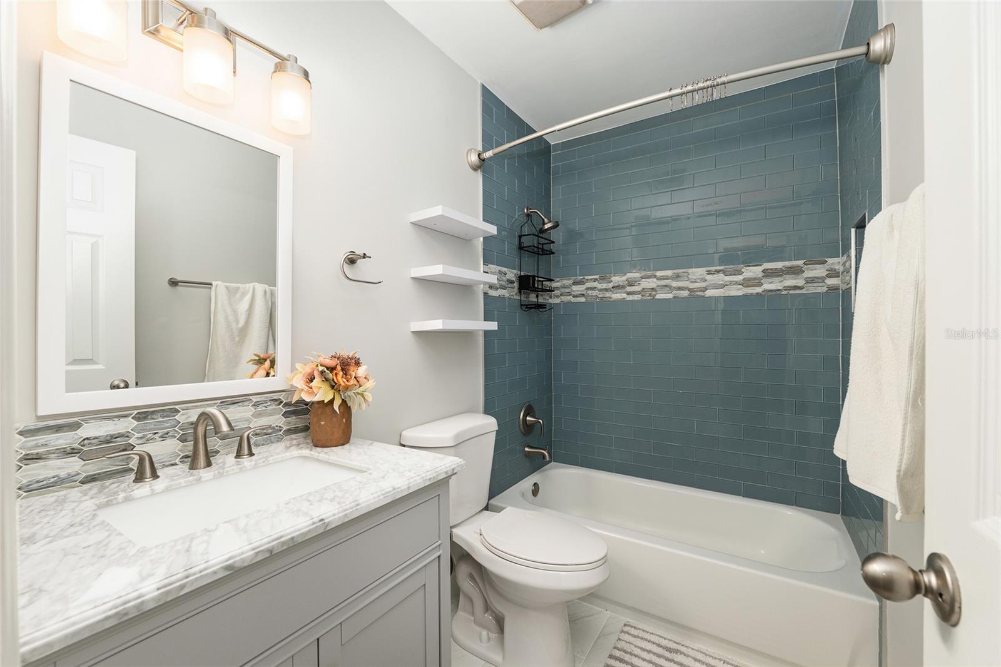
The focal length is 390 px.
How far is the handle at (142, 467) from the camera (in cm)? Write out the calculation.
Edge pixels: (104, 457), (152, 457)
Real span ≈ 10.3 cm
Span in pixels = 152 - 104 = 48 px
Distance from the camera = focal length * real span / span in pixels = 390 * 10.3 / 48 = 83.7 cm
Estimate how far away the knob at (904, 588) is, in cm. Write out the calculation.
Edge pixels: (862, 561), (961, 602)
Real span ≈ 11.7 cm
Span in pixels = sqrt((961 - 862)^2 + (602 - 561)^2) = 107 px
Distance from the camera = focal length * real span / span in pixels = 390 * 11.7 / 107 = 42.6 cm
